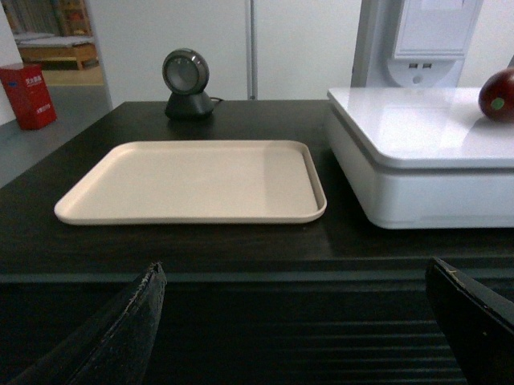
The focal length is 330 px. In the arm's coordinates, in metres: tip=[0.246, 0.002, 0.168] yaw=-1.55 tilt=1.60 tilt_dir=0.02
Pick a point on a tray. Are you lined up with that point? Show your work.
Tray: pixel (181, 180)
Going straight down, the gripper lands: below the picture
Error right in the picture ≈ -0.119 m
Error up in the picture ≈ 0.319 m
Picture right, in the arm's axes = (cos(yaw), sin(yaw)) = (cos(-1.55), sin(-1.55)) = (0.021, -1.000)
Picture up, in the arm's axes = (-sin(yaw), cos(yaw)) = (1.000, 0.021)
Move = error right * picture right + error up * picture up = -0.119 * (0.021, -1.000) + 0.319 * (1.000, 0.021) = (0.317, 0.126) m
Goal = tip + move = (0.246, 0.002) + (0.317, 0.126) = (0.563, 0.128) m
Distance to move = sqrt(0.317^2 + 0.126^2) = 0.341 m
Lined up (within 0.02 m)? 0.341 >= 0.02, so no
